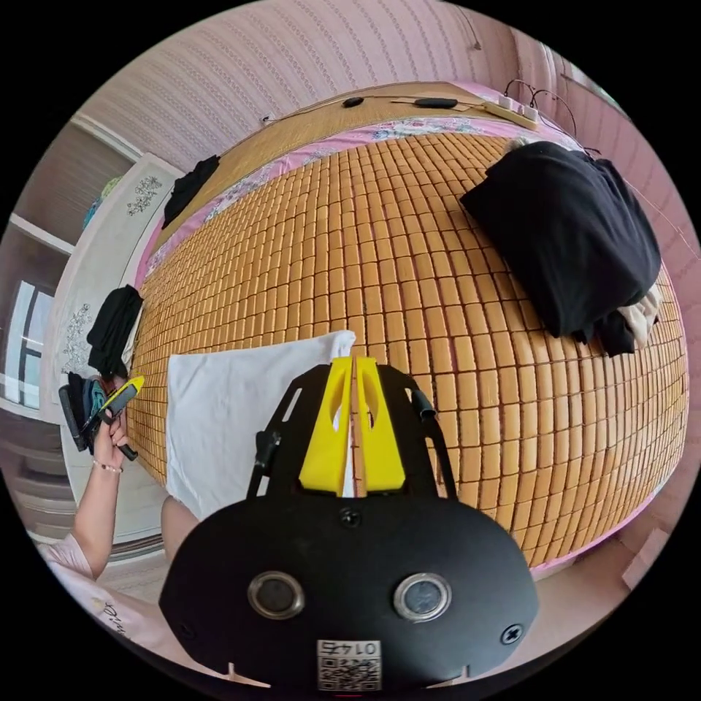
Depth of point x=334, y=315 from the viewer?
0.281 m
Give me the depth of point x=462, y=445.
0.198 m
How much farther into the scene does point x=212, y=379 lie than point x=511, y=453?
0.166 m
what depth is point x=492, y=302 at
0.217 m
